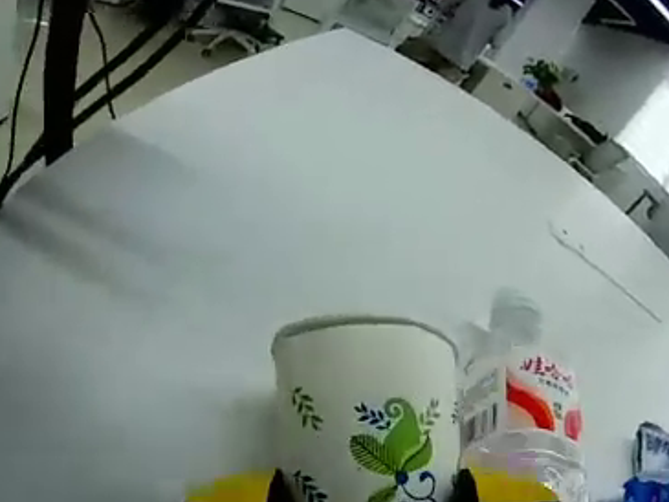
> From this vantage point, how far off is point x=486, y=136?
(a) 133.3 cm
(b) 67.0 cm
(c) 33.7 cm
(b)
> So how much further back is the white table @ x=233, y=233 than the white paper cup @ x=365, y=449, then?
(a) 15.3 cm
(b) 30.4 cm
(a)
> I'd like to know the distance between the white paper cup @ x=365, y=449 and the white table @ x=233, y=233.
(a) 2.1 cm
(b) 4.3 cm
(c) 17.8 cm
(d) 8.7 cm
(c)
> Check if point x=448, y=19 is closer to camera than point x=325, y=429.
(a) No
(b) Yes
(a)
